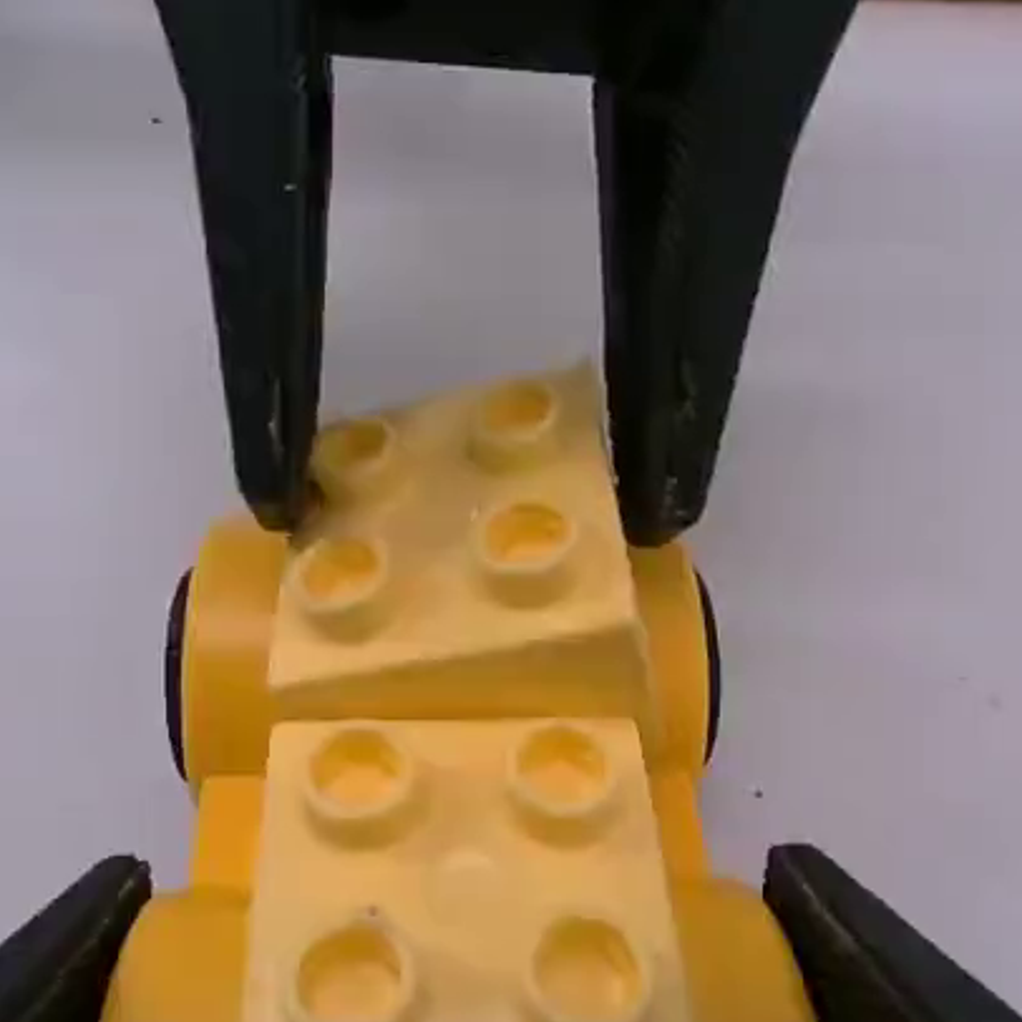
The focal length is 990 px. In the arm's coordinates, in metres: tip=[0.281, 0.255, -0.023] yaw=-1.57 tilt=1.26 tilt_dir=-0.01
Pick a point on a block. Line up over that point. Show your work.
Block: at (461, 909)
Where the gripper would land: (470, 909)
Error right in the image ≈ -0.001 m
Error up in the image ≈ -0.011 m
Image right, in the arm's axes = (cos(yaw), sin(yaw)) = (cos(-1.57), sin(-1.57)) = (0.001, -1.000)
Image up, in the arm's axes = (-sin(yaw), cos(yaw)) = (1.000, 0.001)
Move = error right × image right + error up × image up = -0.001 × (0.001, -1.000) + (-0.011) × (1.000, 0.001) = (-0.011, 0.001) m
New position = tip + move = (0.281, 0.255) + (-0.011, 0.001) = (0.270, 0.256) m
Length of the move = √((-0.011)² + 0.001²) = 0.011 m
Lined up to begin with (within 0.02 m)? 0.011 < 0.02, so yes
